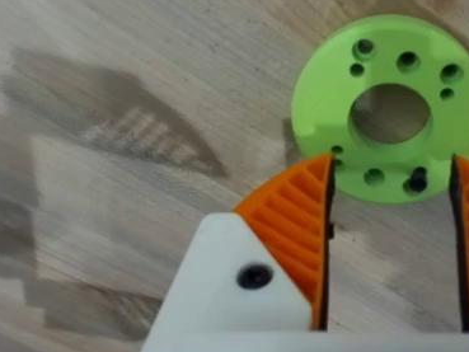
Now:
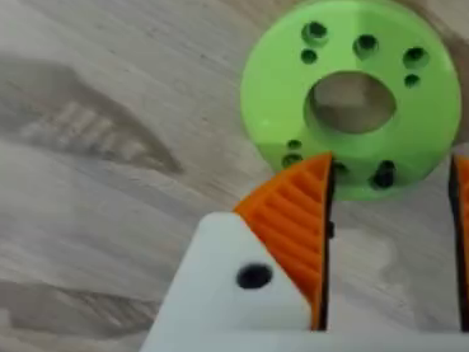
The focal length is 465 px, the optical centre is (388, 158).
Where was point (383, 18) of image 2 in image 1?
[423, 37]
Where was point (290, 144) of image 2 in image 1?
[333, 149]
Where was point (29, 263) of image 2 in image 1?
[72, 262]
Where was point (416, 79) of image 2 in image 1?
[450, 92]
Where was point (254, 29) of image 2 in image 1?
[306, 46]
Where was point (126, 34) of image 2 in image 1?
[190, 48]
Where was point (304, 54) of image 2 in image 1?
[353, 67]
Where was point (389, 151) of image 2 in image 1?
[422, 159]
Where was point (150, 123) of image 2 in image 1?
[202, 129]
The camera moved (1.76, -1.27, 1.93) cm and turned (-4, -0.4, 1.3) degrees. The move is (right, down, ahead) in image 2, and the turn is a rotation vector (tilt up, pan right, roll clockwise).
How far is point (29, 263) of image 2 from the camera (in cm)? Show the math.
Same point in image 1: (72, 262)
Lens distortion: small
Without the rotation = (72, 262) rotated by (4, 0.4, -1.3) degrees = (83, 235)
Shift in x = 83 − 29 = 54 px
Pixels from centre = 83 − 388 = -305 px
Depth = (focal length × move right − pixels from centre × move ahead) / shift = (465 × 1.76 − (-305) × 1.93) / 54 = (818.4 − (-588.65)) / 54 = 1407.05 / 54 = 26.1 cm
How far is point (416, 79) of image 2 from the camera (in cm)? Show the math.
Same point in image 1: (450, 92)
Lens distortion: small
Without the rotation = (450, 92) rotated by (4, 0.4, -1.3) degrees = (452, 57)
Shift in x = 452 − 416 = 36 px
Pixels from centre = 452 − 388 = 64 px
Depth = (focal length × move right − pixels from centre × move ahead) / shift = (465 × 1.76 − 64 × 1.93) / 36 = (818.4 − 123.52) / 36 = 694.88 / 36 = 19.3 cm
